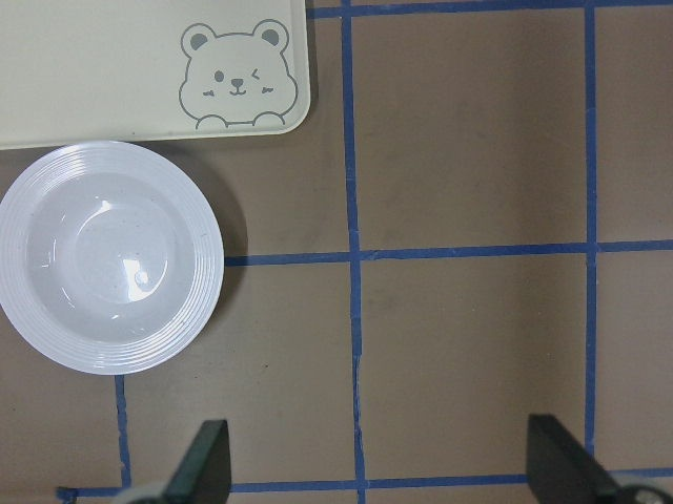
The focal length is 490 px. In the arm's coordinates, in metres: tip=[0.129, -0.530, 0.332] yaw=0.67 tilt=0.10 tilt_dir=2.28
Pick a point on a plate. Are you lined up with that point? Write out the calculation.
Plate: at (113, 252)
Spot straight below the gripper: (353, 305)
Error right in the image ≈ -0.240 m
Error up in the image ≈ 0.060 m
Image right, in the arm's axes = (cos(yaw), sin(yaw)) = (cos(0.67), sin(0.67)) = (0.784, 0.621)
Image up, in the arm's axes = (-sin(yaw), cos(yaw)) = (-0.621, 0.784)
Move = error right * image right + error up * image up = -0.240 * (0.784, 0.621) + 0.060 * (-0.621, 0.784) = (-0.225, -0.102) m
Goal = tip + move = (0.129, -0.530) + (-0.225, -0.102) = (-0.096, -0.632) m
Distance to move = sqrt((-0.225)^2 + (-0.102)^2) = 0.247 m
Lined up (within 0.02 m)? 0.247 >= 0.02, so no
